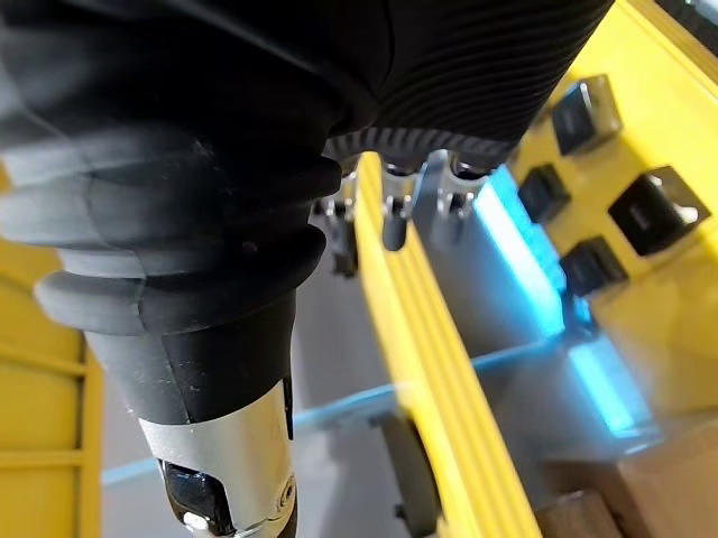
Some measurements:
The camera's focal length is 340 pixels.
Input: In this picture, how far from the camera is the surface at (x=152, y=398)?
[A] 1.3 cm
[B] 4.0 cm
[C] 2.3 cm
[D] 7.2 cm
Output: D
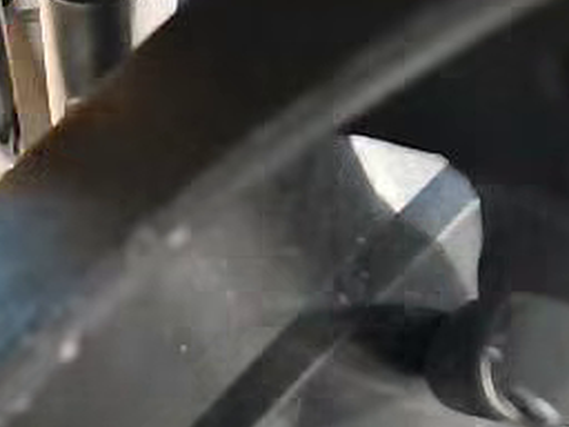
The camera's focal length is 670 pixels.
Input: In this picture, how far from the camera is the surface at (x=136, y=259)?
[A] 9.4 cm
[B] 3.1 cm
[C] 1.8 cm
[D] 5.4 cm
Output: D
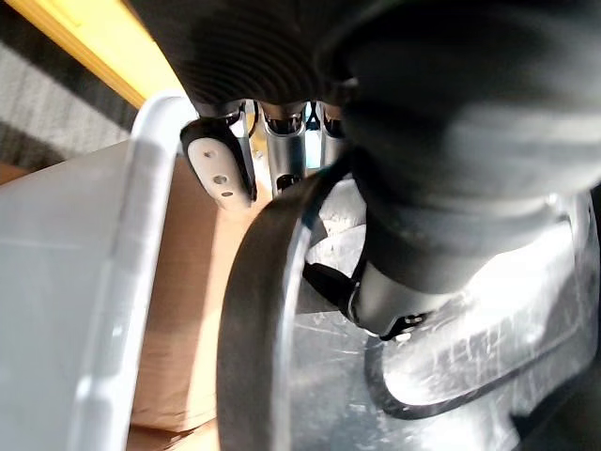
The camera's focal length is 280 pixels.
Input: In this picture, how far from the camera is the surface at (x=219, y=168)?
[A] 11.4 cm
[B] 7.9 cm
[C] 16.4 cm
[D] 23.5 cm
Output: A
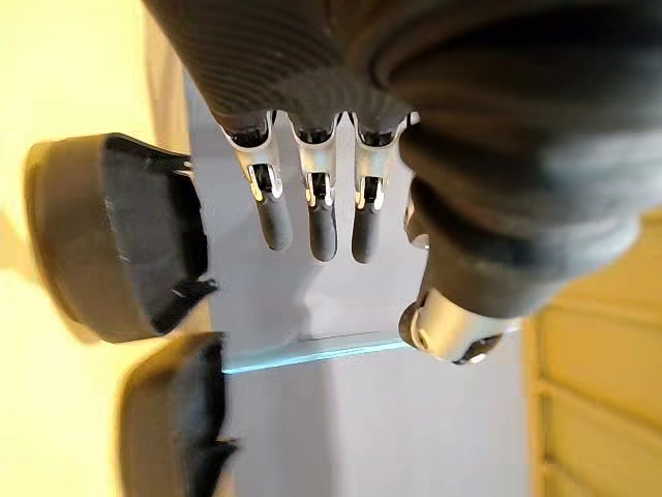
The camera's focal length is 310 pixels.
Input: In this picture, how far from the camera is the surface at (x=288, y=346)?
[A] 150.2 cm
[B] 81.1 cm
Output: B
